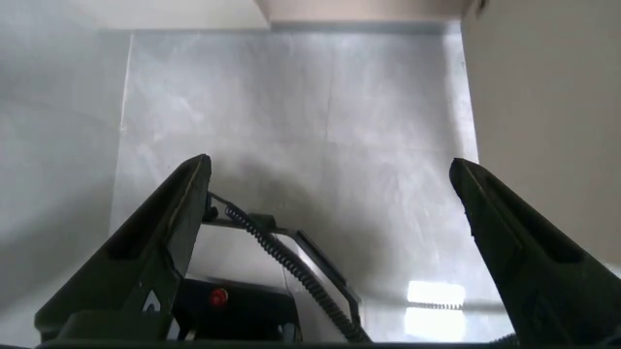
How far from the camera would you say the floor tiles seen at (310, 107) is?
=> 77.9 cm
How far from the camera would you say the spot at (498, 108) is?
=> 49.8 cm
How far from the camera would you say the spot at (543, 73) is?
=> 36.7 cm
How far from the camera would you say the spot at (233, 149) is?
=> 81.1 cm
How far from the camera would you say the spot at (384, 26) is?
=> 74.0 cm
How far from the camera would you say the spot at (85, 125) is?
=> 76.8 cm
